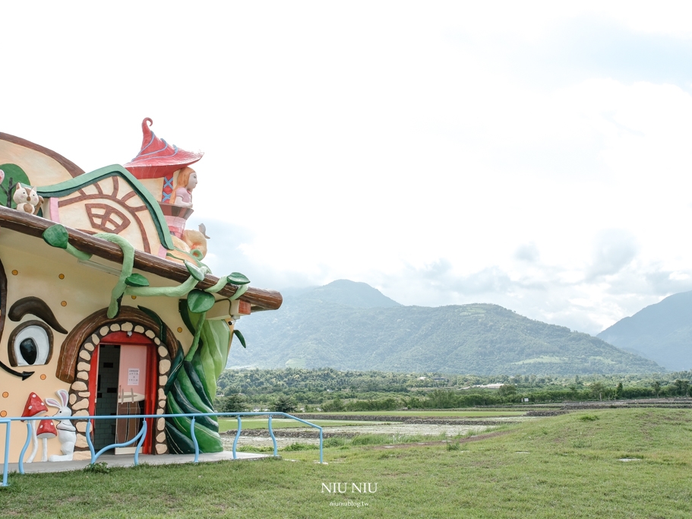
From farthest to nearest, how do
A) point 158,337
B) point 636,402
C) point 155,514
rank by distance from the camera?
point 636,402
point 158,337
point 155,514

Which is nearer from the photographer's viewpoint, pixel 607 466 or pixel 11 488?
pixel 11 488

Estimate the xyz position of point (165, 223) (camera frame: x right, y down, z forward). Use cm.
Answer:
(-403, -80, 1419)

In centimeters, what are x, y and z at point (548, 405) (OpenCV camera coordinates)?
(1617, 1167, 5069)

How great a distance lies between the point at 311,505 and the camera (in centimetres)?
862

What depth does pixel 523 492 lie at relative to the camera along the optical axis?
9946 mm

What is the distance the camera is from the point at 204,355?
44.6ft

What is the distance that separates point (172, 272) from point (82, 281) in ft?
5.83

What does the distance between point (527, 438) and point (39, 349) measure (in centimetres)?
1297

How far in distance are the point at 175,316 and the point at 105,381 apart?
2020mm

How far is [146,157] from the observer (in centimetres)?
1539

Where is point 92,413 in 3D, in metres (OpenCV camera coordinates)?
(-4.73, 2.88, 11.86)

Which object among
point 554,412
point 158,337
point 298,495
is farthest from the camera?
point 554,412

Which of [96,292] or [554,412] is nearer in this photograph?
[96,292]

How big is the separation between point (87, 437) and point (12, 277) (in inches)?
121

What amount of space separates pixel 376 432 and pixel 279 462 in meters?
17.4

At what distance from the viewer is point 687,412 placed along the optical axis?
1990 centimetres

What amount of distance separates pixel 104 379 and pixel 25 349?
2.48 meters

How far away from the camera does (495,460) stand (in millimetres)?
13732

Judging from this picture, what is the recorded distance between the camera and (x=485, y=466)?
42.1ft

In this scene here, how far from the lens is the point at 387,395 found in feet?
232

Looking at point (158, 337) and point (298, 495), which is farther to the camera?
point (158, 337)

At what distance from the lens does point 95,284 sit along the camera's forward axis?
1219 cm
